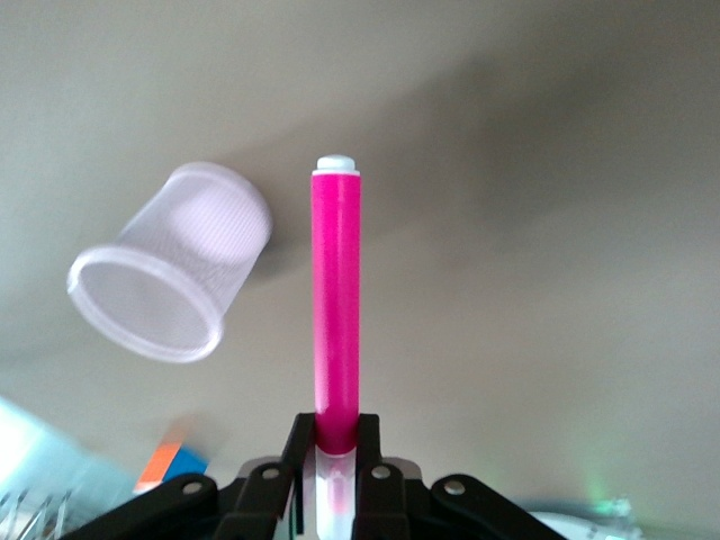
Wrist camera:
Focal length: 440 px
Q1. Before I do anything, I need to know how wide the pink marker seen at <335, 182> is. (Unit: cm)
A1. 1.4 cm

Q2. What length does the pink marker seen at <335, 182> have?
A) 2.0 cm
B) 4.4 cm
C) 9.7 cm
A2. C) 9.7 cm

